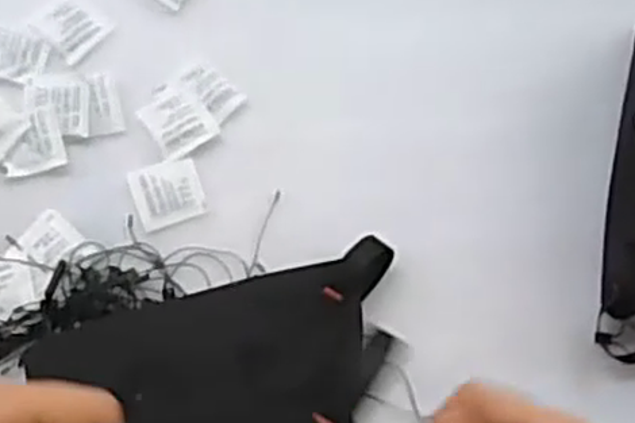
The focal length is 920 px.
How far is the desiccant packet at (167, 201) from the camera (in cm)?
56.5
